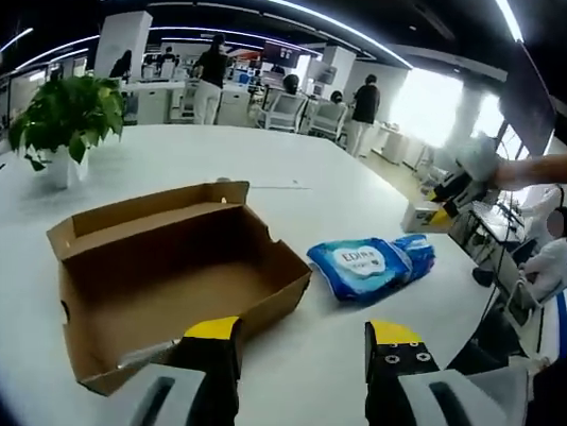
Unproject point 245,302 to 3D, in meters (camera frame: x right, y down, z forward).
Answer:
(-0.055, 0.126, 0.299)

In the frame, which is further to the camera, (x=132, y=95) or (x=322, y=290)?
(x=132, y=95)

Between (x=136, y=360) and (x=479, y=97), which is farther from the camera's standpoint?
(x=479, y=97)

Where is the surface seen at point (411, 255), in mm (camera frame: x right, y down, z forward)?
(258, 87, 397)

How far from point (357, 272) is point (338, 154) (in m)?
0.77

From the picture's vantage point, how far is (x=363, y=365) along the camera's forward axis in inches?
9.64

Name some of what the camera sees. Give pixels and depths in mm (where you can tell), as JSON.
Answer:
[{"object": "blue wipes pack", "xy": [367, 262], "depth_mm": 367}, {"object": "open cardboard shoe box", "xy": [172, 276], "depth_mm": 301}, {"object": "potted plant", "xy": [66, 128]}, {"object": "white table", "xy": [273, 180], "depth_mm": 627}]

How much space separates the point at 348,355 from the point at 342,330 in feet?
0.14

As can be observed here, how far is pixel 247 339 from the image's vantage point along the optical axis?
0.26m

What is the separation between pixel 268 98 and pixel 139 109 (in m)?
1.78

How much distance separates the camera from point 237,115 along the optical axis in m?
2.80

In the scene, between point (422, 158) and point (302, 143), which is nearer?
point (302, 143)

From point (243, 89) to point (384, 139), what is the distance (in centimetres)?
268.2

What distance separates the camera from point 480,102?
7.912 feet

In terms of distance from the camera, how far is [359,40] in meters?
3.51

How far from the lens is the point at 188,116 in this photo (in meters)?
2.61

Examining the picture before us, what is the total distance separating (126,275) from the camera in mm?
252

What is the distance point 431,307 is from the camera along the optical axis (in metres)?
0.35
